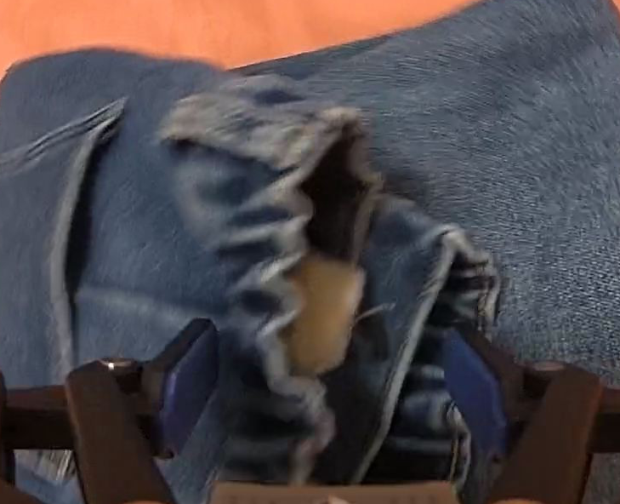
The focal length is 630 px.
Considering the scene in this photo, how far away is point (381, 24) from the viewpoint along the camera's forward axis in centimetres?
27.1

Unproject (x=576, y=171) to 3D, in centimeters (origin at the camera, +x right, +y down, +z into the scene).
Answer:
(8.6, -2.5, 19.0)

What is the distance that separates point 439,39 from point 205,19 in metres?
0.157

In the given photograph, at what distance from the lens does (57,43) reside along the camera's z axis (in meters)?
0.418

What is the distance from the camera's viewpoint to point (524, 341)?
0.178m

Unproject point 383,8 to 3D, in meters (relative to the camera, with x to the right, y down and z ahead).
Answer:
(0.033, -0.111, 0.274)

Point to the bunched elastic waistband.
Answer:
(275, 205)

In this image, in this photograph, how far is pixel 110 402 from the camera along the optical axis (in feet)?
0.277

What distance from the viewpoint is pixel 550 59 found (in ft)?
0.682

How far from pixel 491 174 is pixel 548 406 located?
0.131 metres

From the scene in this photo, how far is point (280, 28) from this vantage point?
0.302 m

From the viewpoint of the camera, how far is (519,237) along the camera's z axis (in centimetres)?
19.1

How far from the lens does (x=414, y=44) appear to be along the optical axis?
24.1 cm
